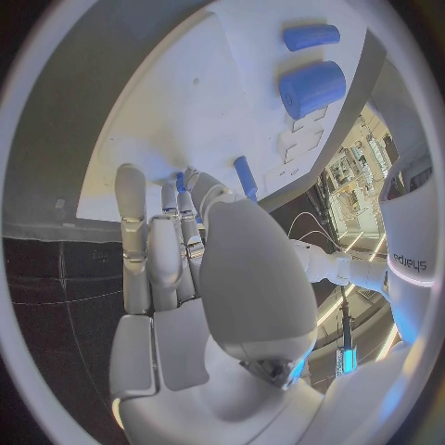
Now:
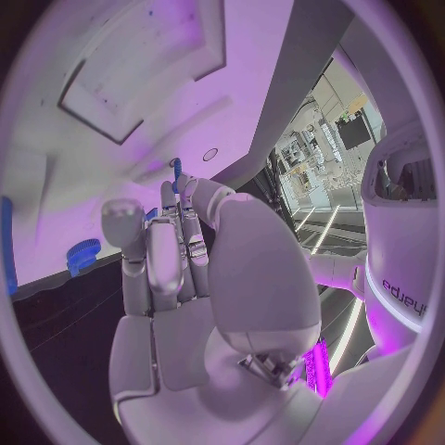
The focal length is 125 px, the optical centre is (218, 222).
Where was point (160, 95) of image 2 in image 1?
[298, 154]
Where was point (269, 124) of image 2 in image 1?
[323, 155]
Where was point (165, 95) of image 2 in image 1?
[299, 154]
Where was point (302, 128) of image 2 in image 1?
[351, 144]
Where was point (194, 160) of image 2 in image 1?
[286, 174]
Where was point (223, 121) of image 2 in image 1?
[304, 157]
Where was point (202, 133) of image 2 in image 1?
[295, 162]
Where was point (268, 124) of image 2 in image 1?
[322, 155]
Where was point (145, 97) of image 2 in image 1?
[295, 154]
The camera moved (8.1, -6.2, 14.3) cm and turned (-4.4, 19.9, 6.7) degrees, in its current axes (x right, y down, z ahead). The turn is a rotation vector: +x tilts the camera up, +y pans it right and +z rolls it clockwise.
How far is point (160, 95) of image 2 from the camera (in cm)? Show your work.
Same point in image 1: (298, 154)
Lens distortion: too large to triangulate
Depth by eye ≈ 4.4 cm
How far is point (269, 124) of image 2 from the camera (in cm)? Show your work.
Same point in image 1: (323, 155)
Lens distortion: too large to triangulate
Depth by eye ≈ 18.6 cm
